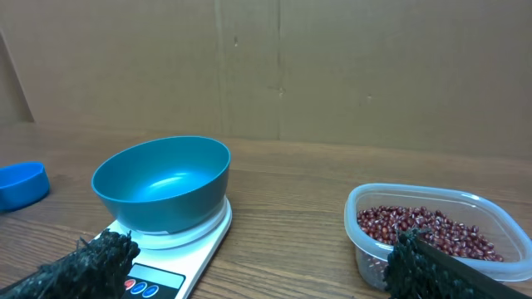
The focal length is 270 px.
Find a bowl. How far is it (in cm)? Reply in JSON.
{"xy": [160, 183], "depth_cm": 40.6}
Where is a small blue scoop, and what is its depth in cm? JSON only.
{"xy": [25, 183], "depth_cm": 43.1}
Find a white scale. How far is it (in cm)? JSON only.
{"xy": [170, 262], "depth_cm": 29.9}
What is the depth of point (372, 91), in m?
0.556
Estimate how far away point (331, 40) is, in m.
0.540
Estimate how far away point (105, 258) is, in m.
0.079
